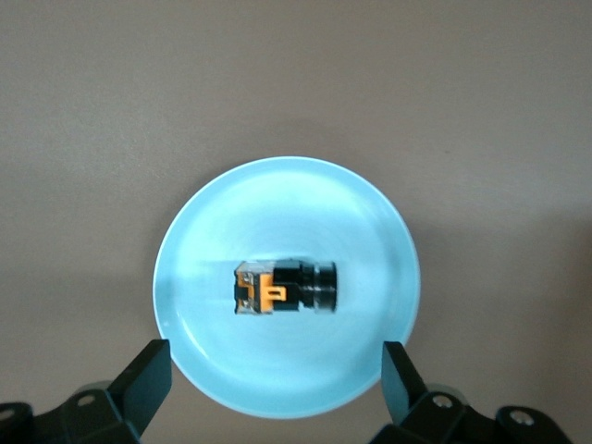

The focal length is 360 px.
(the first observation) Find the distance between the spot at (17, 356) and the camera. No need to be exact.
From the lens, the spot at (17, 356) is about 0.25 meters away.

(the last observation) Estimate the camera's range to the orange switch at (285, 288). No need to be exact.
The depth of the orange switch at (285, 288) is 0.23 meters.

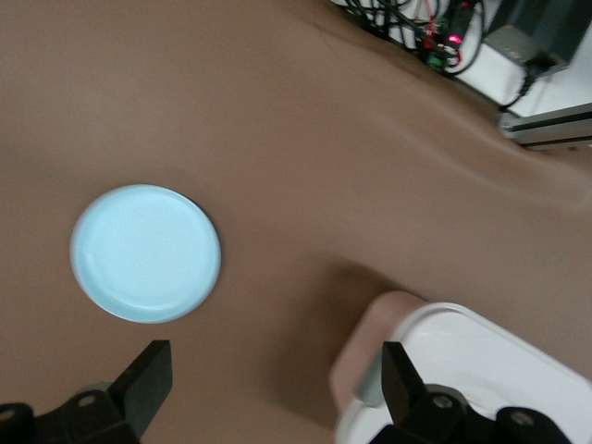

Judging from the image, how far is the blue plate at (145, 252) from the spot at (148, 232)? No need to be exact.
The distance separating the blue plate at (145, 252) and the spot at (148, 232) is roughly 0.03 meters.

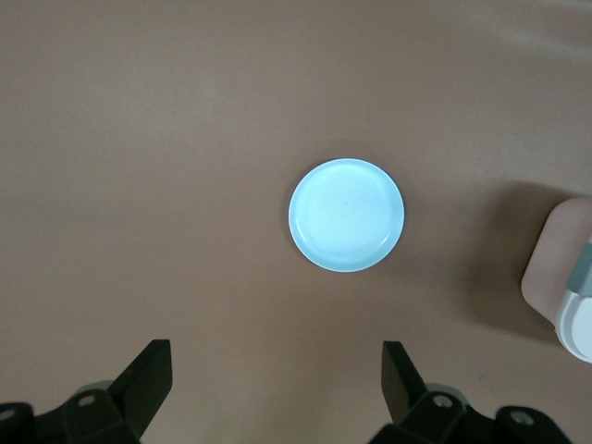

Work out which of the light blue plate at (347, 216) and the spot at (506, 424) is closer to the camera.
Between the light blue plate at (347, 216) and the spot at (506, 424), the lens is nearest to the spot at (506, 424).

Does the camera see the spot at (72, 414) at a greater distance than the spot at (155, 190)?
No.

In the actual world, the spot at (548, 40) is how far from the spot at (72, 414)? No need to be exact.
The 3D distance between the spot at (548, 40) and the spot at (72, 414) comes to 0.71 meters.

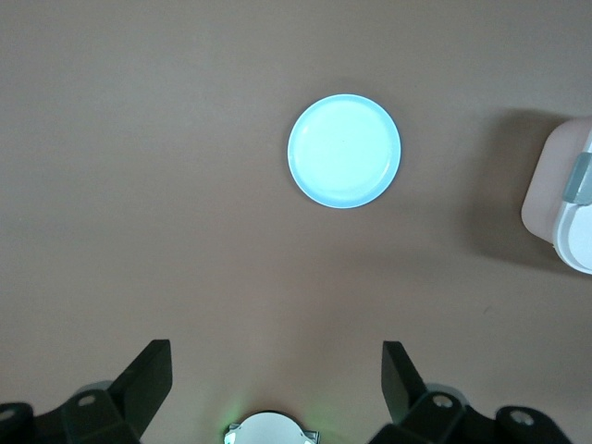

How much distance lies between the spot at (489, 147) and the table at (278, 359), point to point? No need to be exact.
The distance from the spot at (489, 147) to the table at (278, 359) is 0.55 meters.

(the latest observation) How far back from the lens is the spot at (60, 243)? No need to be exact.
The spot at (60, 243) lies at roughly 0.67 meters from the camera.

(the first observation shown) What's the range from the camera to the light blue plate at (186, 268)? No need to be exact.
The distance between the lens and the light blue plate at (186, 268) is 0.25 meters.

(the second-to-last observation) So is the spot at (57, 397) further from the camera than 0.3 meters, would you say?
Yes.

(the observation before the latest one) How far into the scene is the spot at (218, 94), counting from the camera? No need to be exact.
The depth of the spot at (218, 94) is 0.57 meters.

